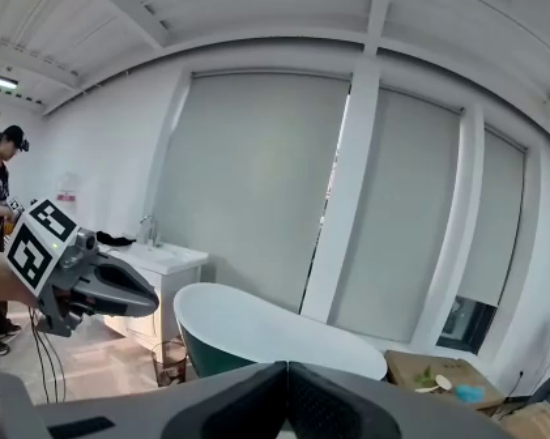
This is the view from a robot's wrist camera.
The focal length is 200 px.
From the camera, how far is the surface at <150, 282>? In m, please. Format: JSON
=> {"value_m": 1.058}
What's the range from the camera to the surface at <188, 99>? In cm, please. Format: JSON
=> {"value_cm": 185.0}
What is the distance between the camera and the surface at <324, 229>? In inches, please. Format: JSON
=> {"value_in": 52.8}
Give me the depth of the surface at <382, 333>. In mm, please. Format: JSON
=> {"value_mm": 1285}
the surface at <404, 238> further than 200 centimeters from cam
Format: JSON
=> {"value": false}
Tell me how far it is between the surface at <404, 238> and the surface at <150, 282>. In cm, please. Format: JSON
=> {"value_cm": 177.7}
